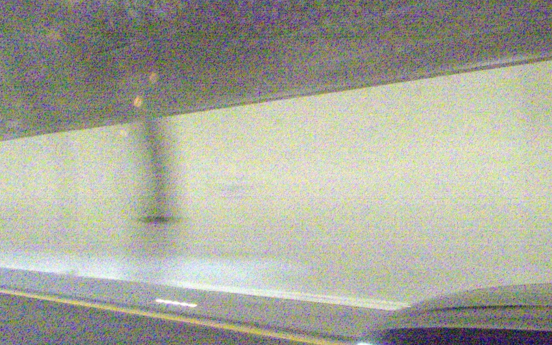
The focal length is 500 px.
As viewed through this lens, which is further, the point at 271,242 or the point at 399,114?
the point at 271,242

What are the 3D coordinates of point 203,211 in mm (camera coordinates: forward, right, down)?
(9018, -1283, 679)

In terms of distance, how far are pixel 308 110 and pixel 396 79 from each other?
4.90 ft

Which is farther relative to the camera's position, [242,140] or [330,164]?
[242,140]

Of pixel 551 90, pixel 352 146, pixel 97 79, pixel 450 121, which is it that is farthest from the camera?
pixel 97 79

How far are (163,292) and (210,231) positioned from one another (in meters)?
1.25

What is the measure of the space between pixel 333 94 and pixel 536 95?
2716mm

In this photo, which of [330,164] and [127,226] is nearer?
[330,164]

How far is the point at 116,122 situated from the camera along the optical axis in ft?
33.5

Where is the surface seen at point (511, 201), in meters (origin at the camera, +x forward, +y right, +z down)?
(5.89, 2.91, 0.33)

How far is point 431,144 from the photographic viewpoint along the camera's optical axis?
648 cm

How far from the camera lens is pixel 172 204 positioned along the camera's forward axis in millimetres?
9498

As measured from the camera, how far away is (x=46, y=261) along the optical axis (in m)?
11.6

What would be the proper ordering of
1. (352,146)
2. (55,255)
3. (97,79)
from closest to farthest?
(352,146) → (97,79) → (55,255)

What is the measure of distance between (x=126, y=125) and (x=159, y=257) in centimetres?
256

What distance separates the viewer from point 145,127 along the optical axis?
9580 mm

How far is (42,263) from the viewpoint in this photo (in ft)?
38.1

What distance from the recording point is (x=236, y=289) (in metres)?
8.14

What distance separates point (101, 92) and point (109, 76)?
0.50 meters

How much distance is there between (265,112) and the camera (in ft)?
26.3

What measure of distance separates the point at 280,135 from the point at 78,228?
18.8 ft

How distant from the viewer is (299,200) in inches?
307

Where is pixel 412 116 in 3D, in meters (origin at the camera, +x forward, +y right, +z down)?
(6.60, 1.84, -0.72)
